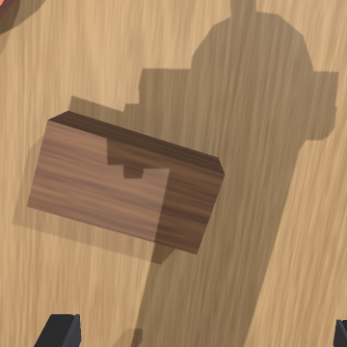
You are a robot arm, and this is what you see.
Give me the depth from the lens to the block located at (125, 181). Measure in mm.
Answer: About 254 mm
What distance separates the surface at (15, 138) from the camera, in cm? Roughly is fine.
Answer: About 29 cm
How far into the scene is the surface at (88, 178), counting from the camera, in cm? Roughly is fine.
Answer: About 25 cm
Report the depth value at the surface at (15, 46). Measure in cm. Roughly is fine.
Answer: About 28 cm
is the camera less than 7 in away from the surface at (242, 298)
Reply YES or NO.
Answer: NO
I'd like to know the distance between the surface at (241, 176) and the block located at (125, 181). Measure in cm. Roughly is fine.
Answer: About 9 cm
